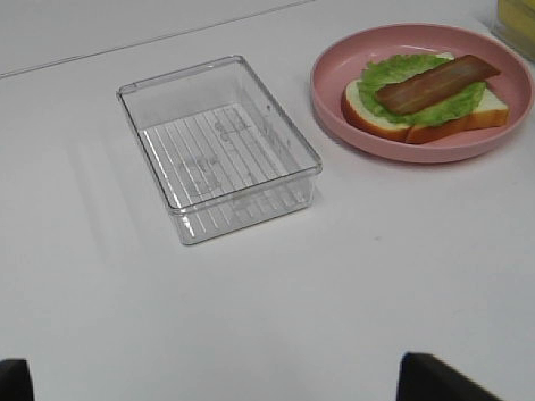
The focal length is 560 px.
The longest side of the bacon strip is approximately 0.116 metres.
